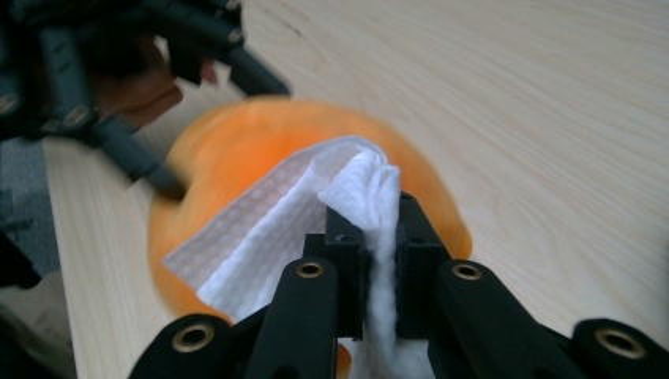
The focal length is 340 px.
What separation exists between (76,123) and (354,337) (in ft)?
0.412

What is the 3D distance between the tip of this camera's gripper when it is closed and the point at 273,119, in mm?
48

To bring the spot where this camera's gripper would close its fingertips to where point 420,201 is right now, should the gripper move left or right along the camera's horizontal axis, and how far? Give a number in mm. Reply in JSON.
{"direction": "right", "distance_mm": 22}

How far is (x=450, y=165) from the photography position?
0.236 meters

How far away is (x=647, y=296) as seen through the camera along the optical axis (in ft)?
0.560

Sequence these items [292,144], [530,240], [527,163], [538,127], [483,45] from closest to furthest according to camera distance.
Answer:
1. [292,144]
2. [530,240]
3. [527,163]
4. [538,127]
5. [483,45]

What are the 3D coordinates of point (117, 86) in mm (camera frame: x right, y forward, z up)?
(-116, 182, 56)

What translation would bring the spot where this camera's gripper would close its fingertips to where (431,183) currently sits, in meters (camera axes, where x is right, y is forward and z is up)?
(0.028, 0.019, 0.011)

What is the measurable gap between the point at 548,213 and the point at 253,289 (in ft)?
0.613

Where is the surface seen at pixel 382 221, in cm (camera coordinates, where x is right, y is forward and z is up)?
(1.3, 8.9, -0.8)

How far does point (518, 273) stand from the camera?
0.604 ft

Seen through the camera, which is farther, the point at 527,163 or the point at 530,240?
the point at 527,163

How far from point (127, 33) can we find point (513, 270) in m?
0.234

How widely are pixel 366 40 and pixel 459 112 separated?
0.459 feet

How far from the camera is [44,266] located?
1026 mm

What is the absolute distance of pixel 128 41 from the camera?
6.71 inches

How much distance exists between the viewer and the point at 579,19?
0.338 metres

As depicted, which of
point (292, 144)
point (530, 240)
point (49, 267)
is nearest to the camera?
point (292, 144)

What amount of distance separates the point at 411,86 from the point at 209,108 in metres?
0.179

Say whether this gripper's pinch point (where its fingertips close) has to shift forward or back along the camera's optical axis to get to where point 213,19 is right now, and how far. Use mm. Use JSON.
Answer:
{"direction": "forward", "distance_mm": 55}

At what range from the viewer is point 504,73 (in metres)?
0.295

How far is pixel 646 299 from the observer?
0.558ft

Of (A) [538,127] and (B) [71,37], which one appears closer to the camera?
(B) [71,37]

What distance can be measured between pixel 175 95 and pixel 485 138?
0.696 ft

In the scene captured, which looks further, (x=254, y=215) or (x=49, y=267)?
(x=49, y=267)

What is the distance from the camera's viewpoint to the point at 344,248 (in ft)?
0.246

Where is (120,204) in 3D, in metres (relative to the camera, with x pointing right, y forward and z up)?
(-0.150, 0.241, -0.010)
